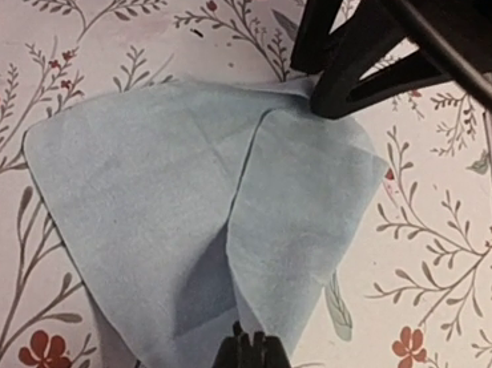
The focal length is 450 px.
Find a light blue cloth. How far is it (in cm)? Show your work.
Pixel: (208, 203)
Endpoints: (154, 88), (300, 336)
Span in the image = √((300 - 154)² + (336 - 88)²) = 288 px
Real span ≈ 10.4 cm
Depth = focal length × real span / span in the image = 450 × 10.4 / 288 = 16.2 cm
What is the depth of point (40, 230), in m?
0.127
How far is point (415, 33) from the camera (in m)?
0.078
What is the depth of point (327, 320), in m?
0.150
